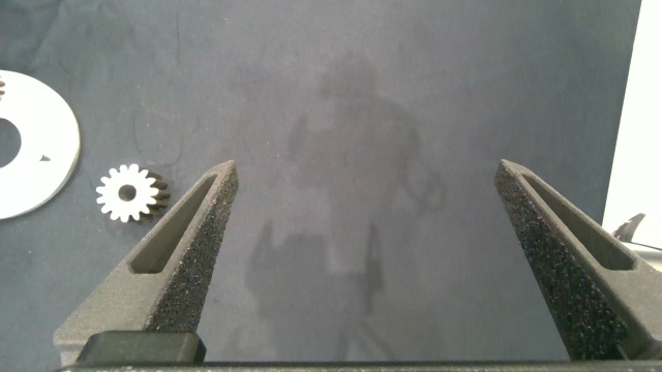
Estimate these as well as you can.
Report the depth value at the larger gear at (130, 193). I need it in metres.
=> ~0.306 metres
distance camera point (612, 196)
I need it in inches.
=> ~14.8 inches
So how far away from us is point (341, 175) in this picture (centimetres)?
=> ~34.5 centimetres
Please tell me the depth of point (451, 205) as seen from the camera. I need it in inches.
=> ~14.0 inches
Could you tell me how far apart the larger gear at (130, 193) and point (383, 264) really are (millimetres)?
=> ~249 millimetres
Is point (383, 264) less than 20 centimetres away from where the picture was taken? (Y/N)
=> N
